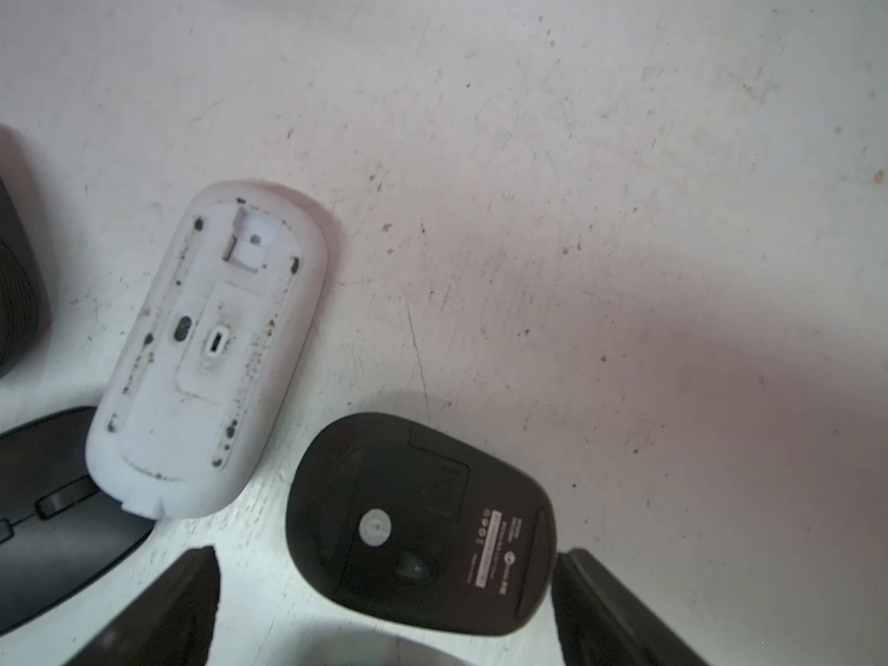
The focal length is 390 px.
Question: Going 0.02 m along the direction the fingers point: short of the black mouse at x=2, y=531 still?
A. Yes B. No
Answer: A. Yes

Question: In the gripper's frame of reference, is the white mouse at x=192, y=397 up or down from the jaws' axis, and how much?
Answer: Up by 0.015 m.

Question: How far left or right of the fingertips is the white mouse at x=192, y=397?
A. right by 0.070 m B. left by 0.070 m
Answer: B. left by 0.070 m

Question: Find the left/right offset of the black mouse at x=2, y=531 relative to the tips of the gripper.
A. left by 0.136 m B. right by 0.136 m
Answer: A. left by 0.136 m

